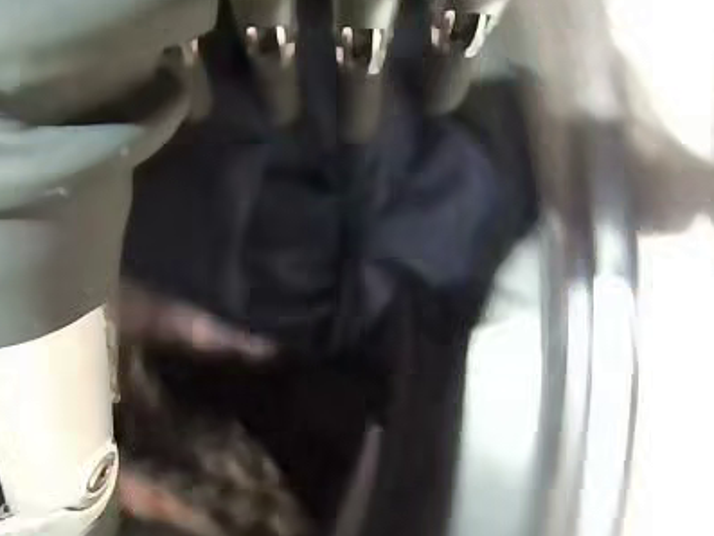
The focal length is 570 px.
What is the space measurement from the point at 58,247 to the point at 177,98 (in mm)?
19

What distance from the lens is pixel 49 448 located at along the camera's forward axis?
6.5 centimetres

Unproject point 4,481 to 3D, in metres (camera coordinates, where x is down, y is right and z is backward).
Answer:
(0.026, -0.043, -0.065)

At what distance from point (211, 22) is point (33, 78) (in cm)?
2.1

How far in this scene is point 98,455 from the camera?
8.3 cm

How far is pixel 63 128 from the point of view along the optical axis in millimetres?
45

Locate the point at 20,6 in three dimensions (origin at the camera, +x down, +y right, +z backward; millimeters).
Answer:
(-19, -24, -38)

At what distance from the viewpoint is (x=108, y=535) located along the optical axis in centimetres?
10.5

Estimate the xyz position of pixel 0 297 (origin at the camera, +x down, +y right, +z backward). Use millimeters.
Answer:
(3, -34, -51)

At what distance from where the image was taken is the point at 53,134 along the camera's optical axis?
4.5 cm

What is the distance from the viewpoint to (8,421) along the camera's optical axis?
0.060 meters

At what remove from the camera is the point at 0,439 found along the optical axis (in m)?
0.061

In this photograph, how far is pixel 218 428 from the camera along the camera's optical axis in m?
0.166

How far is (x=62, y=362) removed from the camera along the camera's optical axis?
0.198ft
